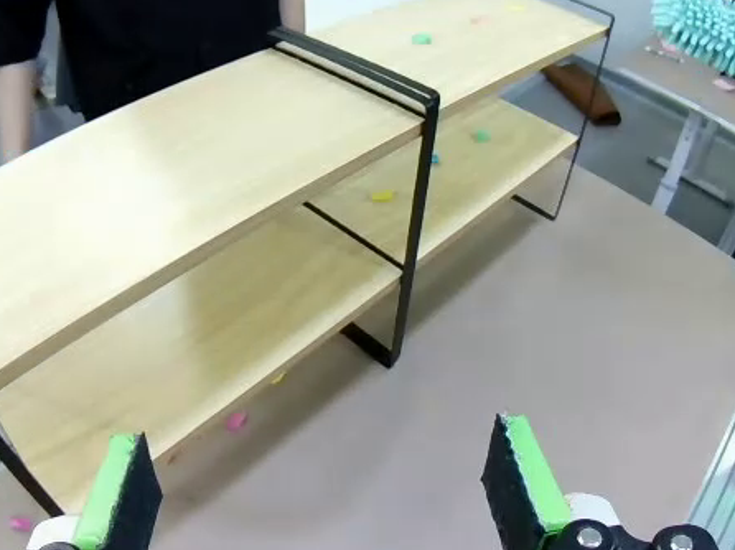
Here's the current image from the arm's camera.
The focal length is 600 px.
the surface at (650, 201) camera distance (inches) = 95.2
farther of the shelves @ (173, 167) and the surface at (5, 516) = surface at (5, 516)
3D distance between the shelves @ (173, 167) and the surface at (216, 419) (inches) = 8.4
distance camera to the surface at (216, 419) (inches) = 19.0
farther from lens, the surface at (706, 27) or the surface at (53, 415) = surface at (706, 27)
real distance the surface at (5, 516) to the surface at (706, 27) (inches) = 38.8
